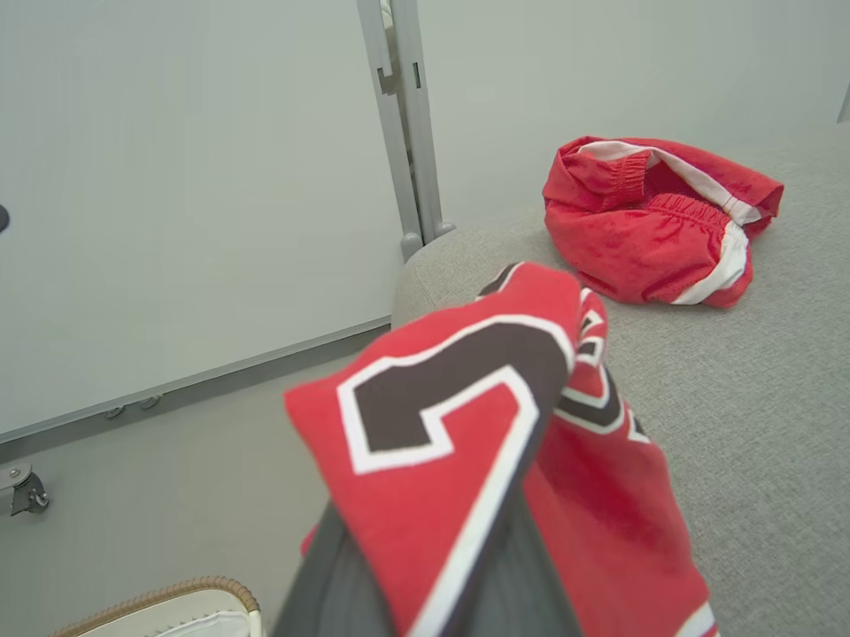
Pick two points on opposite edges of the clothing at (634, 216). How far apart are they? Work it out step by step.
Real size: about 16.6 cm
Opposite edges: (546, 184), (750, 258)
Size in the image = sqrt((750 - 546)^2 + (258 - 184)^2) = 217 px
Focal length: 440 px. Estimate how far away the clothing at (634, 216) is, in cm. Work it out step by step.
Depth = focal length * real size / size in the image = 440 * 16.6 / 217 = 33.7 cm
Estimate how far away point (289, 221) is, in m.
0.762
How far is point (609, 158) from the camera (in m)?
0.354
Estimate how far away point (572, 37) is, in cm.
71.4
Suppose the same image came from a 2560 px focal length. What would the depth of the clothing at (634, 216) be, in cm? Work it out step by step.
Depth = focal length * real size / size in the image = 2560 * 16.6 / 217 = 195.8 cm
